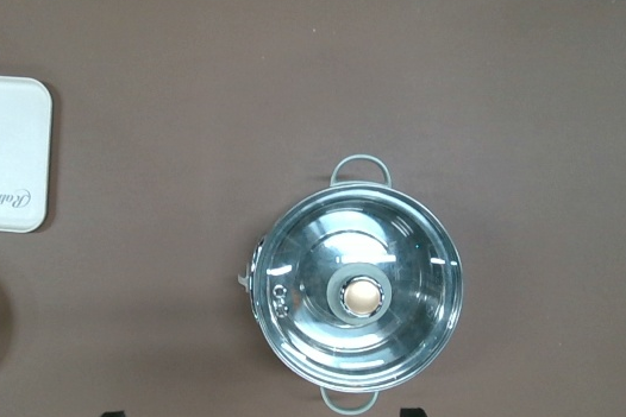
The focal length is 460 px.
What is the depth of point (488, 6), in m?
0.641
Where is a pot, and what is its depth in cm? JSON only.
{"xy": [354, 284], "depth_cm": 48.2}
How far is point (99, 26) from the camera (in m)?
0.653
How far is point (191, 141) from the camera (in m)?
0.659
